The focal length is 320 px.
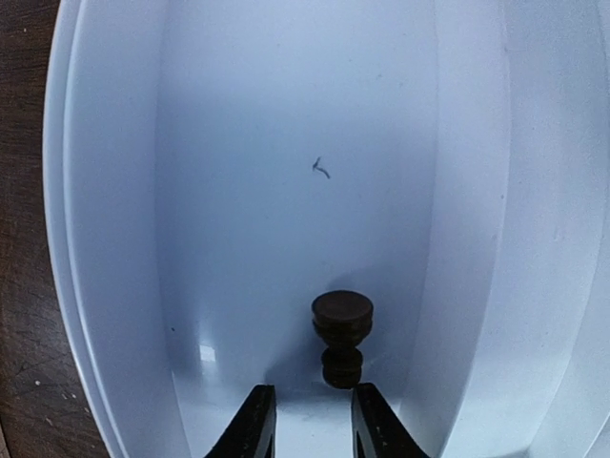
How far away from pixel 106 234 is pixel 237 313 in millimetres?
43

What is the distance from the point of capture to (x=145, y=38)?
6.3cm

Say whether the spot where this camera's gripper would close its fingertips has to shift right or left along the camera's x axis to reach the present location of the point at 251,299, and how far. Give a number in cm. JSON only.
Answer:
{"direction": "left", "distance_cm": 1.8}

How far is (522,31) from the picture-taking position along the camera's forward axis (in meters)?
0.074

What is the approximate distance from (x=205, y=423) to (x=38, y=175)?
0.103 metres

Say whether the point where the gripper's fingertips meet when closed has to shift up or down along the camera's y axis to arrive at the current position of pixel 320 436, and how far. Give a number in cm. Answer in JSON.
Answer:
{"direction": "down", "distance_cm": 2.0}

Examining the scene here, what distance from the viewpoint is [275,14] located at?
73 millimetres

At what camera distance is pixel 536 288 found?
0.091 meters

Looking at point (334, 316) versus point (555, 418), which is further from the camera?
point (555, 418)

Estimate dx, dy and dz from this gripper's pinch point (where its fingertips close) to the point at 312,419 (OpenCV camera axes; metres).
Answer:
(-0.001, 0.011, 0.005)

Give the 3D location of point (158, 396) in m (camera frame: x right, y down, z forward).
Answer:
(-0.045, 0.051, 0.080)

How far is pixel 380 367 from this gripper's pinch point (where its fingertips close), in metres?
0.023

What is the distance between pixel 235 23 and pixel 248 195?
4.7 cm

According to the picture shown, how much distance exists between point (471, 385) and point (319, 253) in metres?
0.076

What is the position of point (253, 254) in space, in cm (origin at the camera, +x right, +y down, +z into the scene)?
(-1.5, 0.7, 8.5)

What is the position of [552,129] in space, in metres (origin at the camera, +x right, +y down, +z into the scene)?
(0.078, -0.031, 0.081)

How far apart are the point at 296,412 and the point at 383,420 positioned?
0.126ft

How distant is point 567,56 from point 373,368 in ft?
0.407

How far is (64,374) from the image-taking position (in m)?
0.094

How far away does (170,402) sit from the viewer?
8.8cm

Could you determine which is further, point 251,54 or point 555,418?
point 555,418

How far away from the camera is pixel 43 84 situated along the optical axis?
75 millimetres

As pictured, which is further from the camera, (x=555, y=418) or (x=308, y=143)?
(x=555, y=418)

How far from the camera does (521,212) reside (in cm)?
8.5

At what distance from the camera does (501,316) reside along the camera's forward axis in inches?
3.61
